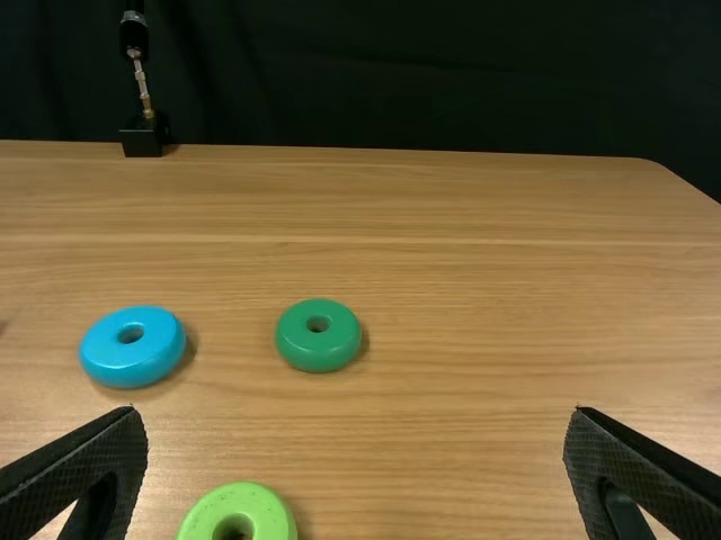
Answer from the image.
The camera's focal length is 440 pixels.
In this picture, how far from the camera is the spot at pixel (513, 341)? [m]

0.32 m

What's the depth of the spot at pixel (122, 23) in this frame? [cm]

52 cm

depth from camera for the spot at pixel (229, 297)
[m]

0.34 m

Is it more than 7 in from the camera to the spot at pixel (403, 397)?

yes

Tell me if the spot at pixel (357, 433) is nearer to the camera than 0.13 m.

no

